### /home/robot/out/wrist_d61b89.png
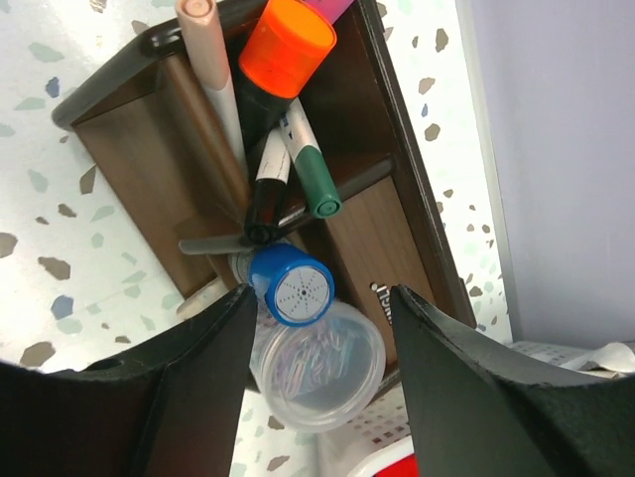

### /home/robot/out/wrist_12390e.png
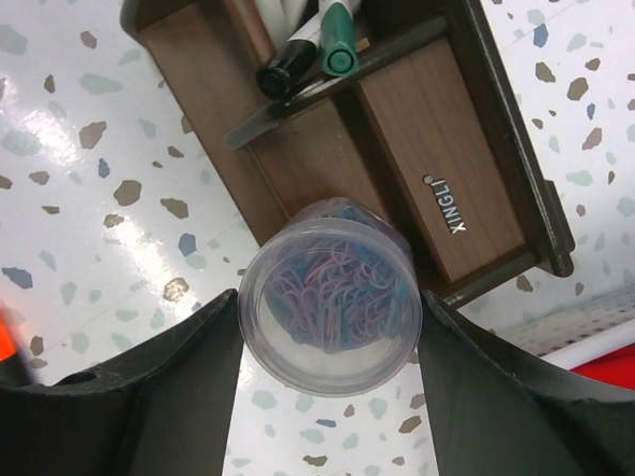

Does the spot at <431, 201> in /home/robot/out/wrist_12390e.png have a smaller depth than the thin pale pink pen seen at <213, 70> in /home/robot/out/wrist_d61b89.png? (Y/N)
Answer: N
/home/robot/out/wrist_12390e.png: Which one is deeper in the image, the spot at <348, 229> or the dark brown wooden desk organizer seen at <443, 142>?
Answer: dark brown wooden desk organizer seen at <443, 142>
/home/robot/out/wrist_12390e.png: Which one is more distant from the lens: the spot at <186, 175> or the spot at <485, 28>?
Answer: spot at <186, 175>
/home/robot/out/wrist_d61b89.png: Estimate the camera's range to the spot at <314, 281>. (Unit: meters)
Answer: 0.148
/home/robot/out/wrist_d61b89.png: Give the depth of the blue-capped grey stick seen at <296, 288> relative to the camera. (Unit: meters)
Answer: 0.145
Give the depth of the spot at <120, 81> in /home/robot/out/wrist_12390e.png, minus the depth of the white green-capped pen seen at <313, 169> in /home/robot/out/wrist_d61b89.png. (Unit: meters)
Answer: 0.110
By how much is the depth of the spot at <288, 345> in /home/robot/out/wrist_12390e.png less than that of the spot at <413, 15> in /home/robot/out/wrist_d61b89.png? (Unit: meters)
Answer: 0.171
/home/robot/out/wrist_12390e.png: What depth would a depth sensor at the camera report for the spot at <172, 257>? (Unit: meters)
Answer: 0.289
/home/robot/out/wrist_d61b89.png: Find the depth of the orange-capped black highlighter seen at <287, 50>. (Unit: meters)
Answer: 0.136
